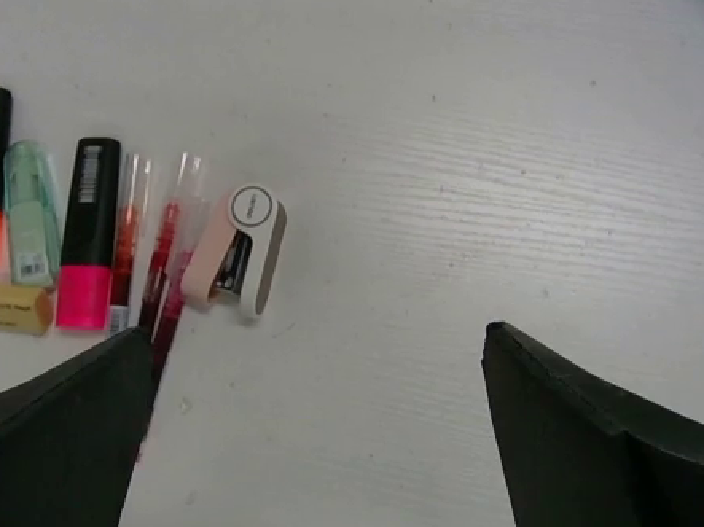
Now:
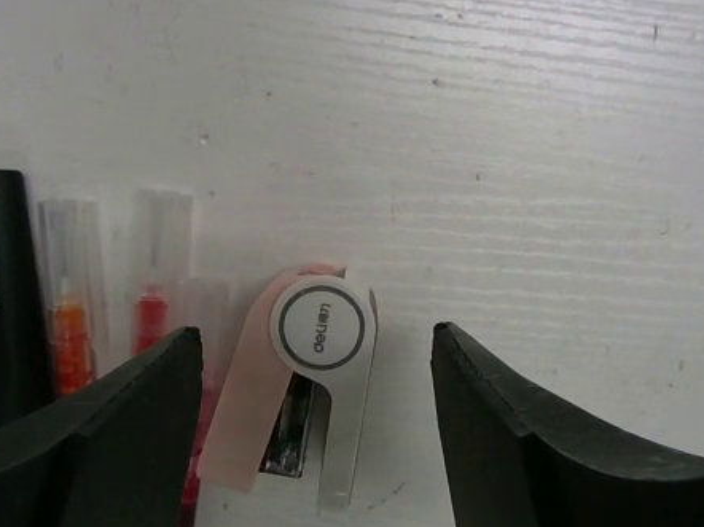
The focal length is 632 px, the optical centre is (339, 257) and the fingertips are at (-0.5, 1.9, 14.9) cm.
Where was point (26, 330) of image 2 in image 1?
[108, 213]
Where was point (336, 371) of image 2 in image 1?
[256, 228]
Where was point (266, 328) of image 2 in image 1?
[225, 207]
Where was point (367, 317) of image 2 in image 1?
[273, 201]
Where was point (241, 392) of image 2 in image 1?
[207, 244]
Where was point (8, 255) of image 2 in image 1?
[107, 176]
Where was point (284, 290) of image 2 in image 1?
[236, 188]
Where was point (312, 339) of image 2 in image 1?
[246, 211]
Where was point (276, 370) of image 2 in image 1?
[227, 229]
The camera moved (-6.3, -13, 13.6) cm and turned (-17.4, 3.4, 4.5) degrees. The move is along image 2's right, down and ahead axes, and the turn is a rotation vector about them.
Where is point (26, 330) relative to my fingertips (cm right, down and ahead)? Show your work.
Same point in image 1: (108, 213)
Lens distortion: small
Corrected for the turn = (108, 213) rotated by (17.4, -3.4, -4.5) degrees = (36, 28)
Disparity in y = 28 − 330 = -302 px
Pixels from centre = 28 − 257 = -229 px
Depth = (focal length × move down − pixels from centre × move ahead) ÷ disparity = (632 × (-13) − (-229) × 13.6) ÷ (-302) = (-8216 − (-3114.4)) ÷ (-302) = -5101.6 ÷ (-302) = 16.9 cm
Right of the camera = (x − centre x) × depth ÷ focal length = (26 − 339) × 16.9 ÷ 632 = -8.4 cm
Down from the camera = (y − centre y) × depth ÷ focal length = (330 − 257) × 16.9 ÷ 632 = 2.0 cm
Offset = (right, down, depth) − fingertips = (-8.4, 2.0, 16.9) − (-0.5, 1.9, 14.9) = (-7.9, 0.1, 2.0) cm
Between the fingers? no
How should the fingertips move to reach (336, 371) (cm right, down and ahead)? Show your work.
Same point in image 1: (256, 228)
Lens distortion: small
Corrected for the turn = (256, 228) rotated by (17.4, -3.4, -4.5) degrees = (201, 34)
Disparity in y = 34 − 371 = -337 px
Pixels from centre = 34 − 257 = -223 px
Depth = (focal length × move down − pixels from centre × move ahead) ÷ disparity = (632 × (-13) − (-223) × 13.6) ÷ (-337) = (-8216 − (-3032.8)) ÷ (-337) = -5183.2 ÷ (-337) = 15.4 cm
Right of the camera = (x − centre x) × depth ÷ focal length = (336 − 339) × 15.4 ÷ 632 = -0.1 cm
Down from the camera = (y − centre y) × depth ÷ focal length = (371 − 257) × 15.4 ÷ 632 = 2.8 cm
Offset = (right, down, depth) − fingertips = (-0.1, 2.8, 15.4) − (-0.5, 1.9, 14.9) = (0.4, 0.9, 0.5) cm
Between the fingers? yes
